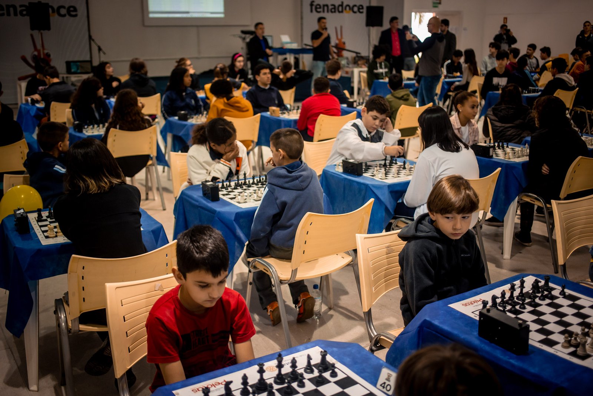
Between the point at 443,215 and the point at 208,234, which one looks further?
the point at 443,215

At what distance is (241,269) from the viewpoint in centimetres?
420

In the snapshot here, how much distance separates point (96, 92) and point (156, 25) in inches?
291

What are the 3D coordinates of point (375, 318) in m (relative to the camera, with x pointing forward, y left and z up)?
(3.34, -0.49, -0.76)

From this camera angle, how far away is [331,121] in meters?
5.59

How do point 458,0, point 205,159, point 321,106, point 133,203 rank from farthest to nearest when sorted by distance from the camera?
point 458,0 > point 321,106 > point 205,159 > point 133,203

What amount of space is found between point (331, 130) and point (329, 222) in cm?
301

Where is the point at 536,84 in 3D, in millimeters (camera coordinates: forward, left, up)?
(11117, -4997, 2350)

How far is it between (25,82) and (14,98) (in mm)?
1056

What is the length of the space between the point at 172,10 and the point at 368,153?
1021cm

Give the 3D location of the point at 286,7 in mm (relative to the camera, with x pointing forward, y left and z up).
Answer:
(14180, 260, 5041)

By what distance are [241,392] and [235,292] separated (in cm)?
52

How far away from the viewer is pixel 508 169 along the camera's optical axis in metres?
4.19

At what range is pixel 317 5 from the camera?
1433 cm

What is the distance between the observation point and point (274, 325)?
10.7ft

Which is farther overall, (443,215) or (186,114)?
(186,114)

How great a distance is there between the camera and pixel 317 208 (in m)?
3.08

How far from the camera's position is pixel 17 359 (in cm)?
294

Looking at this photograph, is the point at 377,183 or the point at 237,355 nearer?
the point at 237,355

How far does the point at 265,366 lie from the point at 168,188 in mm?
4908

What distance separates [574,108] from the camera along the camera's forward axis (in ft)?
24.1

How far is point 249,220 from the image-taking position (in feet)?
10.3

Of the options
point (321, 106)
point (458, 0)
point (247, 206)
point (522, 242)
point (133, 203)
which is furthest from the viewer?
point (458, 0)
